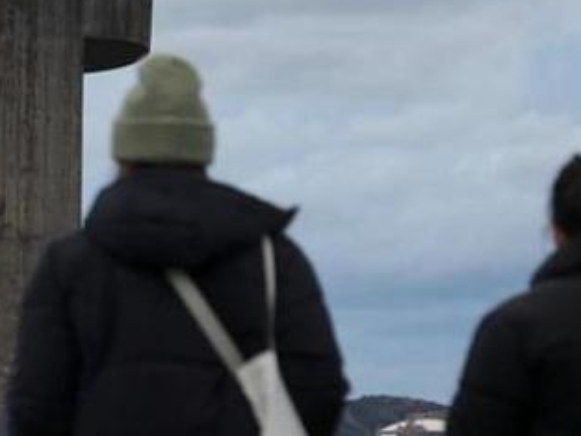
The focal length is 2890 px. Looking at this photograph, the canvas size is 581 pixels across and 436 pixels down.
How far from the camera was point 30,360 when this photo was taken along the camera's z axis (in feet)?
19.2

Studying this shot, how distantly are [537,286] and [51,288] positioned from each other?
99 cm

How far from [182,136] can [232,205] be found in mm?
187

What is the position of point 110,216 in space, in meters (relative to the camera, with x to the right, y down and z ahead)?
(-0.37, 0.00, 5.92)

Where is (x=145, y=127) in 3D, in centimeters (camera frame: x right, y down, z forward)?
(-30, -19, 605)

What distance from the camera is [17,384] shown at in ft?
19.2

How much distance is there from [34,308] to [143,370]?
0.86 feet

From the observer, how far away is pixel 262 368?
5843mm

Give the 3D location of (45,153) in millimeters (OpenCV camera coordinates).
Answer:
(-2440, -651, 28913)

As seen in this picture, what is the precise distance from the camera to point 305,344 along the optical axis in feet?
19.6

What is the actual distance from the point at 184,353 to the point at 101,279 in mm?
227

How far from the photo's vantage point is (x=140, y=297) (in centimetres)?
589

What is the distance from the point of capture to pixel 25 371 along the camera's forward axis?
584 centimetres

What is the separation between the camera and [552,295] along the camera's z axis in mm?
5899

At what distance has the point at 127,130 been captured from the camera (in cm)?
606

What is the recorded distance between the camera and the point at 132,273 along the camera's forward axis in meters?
5.92
